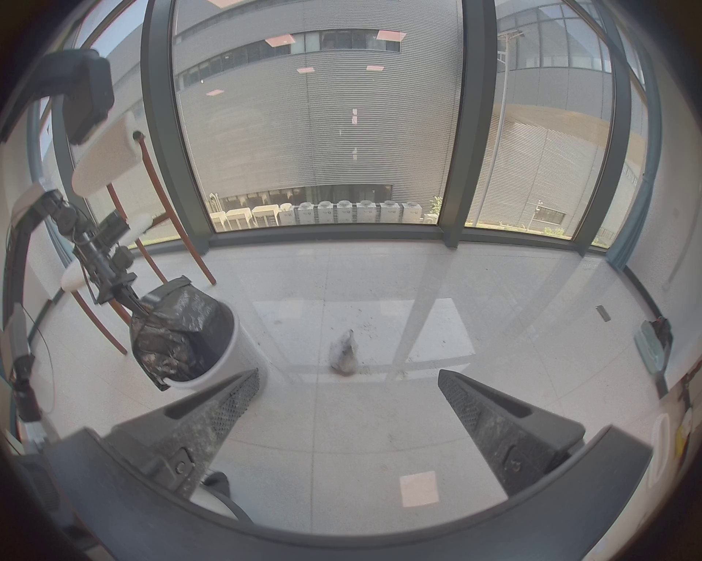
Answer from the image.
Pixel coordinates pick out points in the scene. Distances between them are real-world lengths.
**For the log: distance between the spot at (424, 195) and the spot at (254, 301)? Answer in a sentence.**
It comes to 1030 millimeters.

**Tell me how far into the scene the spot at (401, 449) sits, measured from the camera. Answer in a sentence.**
I'd say 363 millimeters.

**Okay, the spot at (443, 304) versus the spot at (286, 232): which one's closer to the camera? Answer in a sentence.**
The nearer one is the spot at (443, 304).

